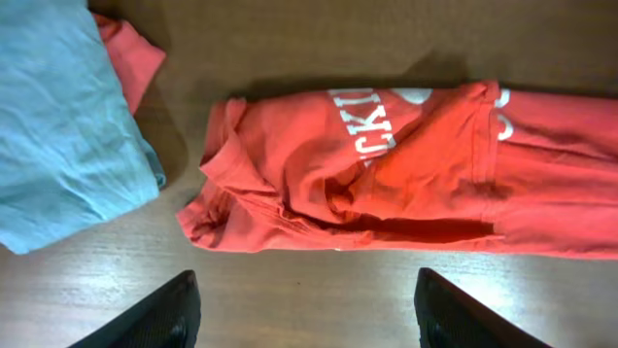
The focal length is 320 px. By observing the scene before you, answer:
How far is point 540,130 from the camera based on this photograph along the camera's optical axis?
304 mm

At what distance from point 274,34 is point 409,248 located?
0.25m

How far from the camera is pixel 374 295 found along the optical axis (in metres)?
0.36

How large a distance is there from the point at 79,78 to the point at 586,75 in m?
0.47

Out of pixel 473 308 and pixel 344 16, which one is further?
pixel 344 16

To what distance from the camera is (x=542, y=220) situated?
0.33 m

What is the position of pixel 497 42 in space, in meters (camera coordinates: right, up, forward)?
(0.182, 0.127, 0.302)

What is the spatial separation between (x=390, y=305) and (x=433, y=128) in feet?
0.69

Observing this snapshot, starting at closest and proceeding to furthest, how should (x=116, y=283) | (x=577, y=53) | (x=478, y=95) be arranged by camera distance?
(x=478, y=95) < (x=577, y=53) < (x=116, y=283)

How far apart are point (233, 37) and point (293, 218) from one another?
180 mm

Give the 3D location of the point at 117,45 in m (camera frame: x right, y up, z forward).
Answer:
(-0.165, 0.111, 0.269)

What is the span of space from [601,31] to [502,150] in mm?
148

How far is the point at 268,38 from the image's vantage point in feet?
0.97

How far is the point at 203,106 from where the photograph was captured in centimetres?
30.9

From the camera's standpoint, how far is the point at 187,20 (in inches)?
11.48

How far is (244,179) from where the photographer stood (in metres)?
0.28

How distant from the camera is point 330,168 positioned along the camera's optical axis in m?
0.29

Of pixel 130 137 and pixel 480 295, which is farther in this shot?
pixel 480 295

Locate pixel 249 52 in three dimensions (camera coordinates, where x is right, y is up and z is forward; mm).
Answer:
(-57, 115, 299)

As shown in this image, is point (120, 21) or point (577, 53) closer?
point (120, 21)

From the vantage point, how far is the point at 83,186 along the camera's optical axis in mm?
273

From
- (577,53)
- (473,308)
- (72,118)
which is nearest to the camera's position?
(473,308)

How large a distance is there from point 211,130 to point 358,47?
16.0cm
